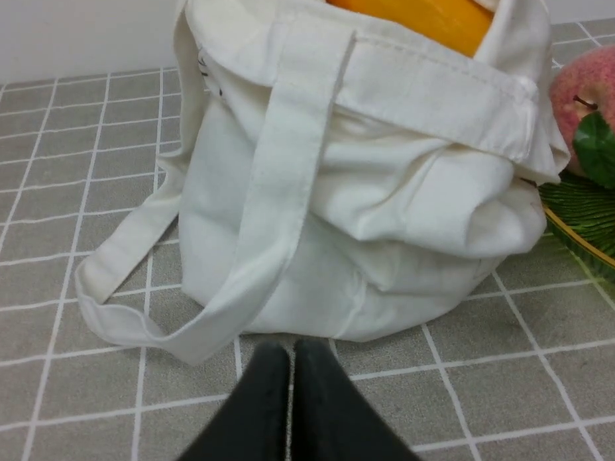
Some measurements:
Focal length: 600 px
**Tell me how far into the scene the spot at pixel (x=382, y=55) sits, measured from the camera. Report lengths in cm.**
21.0

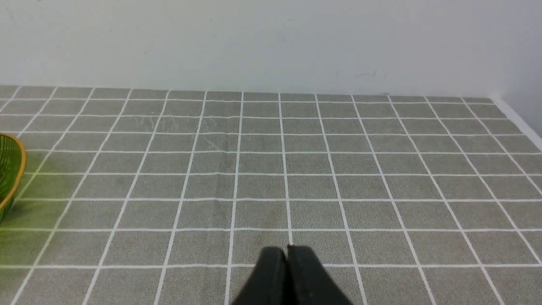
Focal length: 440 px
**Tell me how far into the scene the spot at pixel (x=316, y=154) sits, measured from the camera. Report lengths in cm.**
45.8

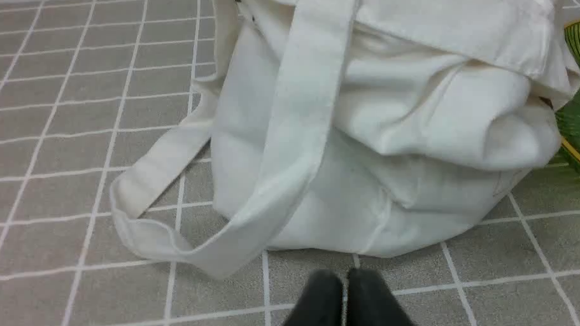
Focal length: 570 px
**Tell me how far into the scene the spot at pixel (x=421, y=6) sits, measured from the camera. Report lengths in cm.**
20.5

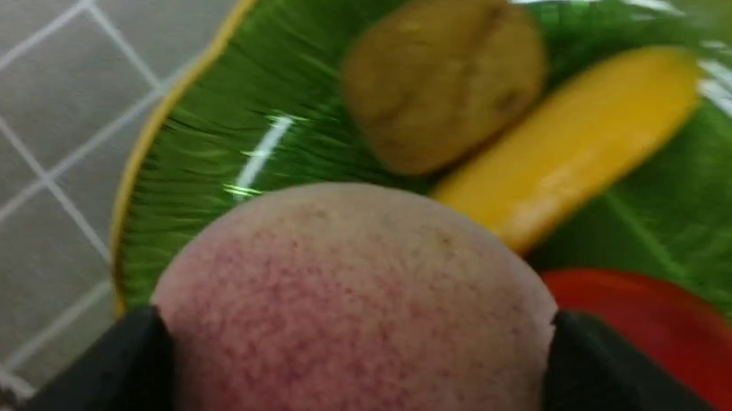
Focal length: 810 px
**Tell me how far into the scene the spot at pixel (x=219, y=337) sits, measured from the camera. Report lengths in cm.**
10.8

